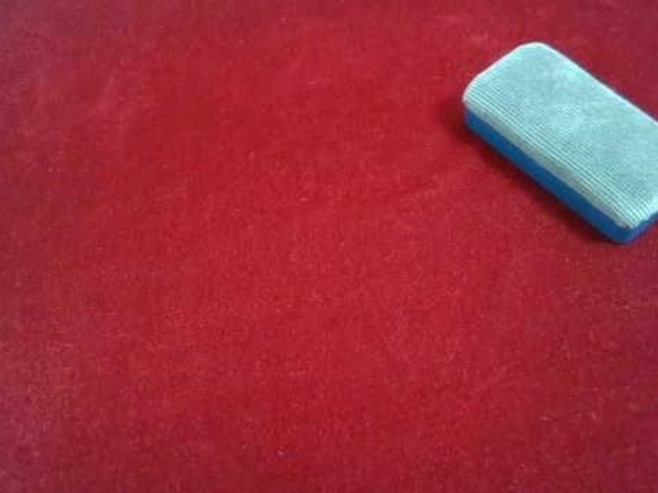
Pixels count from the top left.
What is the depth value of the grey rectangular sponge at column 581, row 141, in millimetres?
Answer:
410
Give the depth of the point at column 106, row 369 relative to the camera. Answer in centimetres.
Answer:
39.5
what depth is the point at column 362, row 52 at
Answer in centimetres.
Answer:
49.1
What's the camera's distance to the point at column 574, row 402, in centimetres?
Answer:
37.3
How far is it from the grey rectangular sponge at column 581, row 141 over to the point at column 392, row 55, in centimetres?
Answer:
12.8
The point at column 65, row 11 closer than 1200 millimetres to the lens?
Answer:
yes
